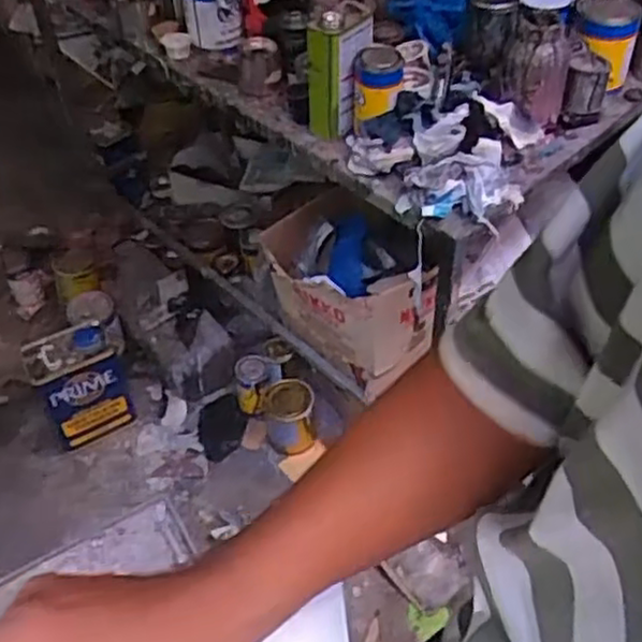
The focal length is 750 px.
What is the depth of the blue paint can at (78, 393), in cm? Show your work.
Endpoints: (62, 329), (109, 434)
True span ~ 24.5 cm
Span in the image = sqrt((109 - 62)**2 + (434 - 329)**2) = 115 px
Distance = focal length * true span / span in the image = 750 * 24.5 / 115 = 159.8 cm
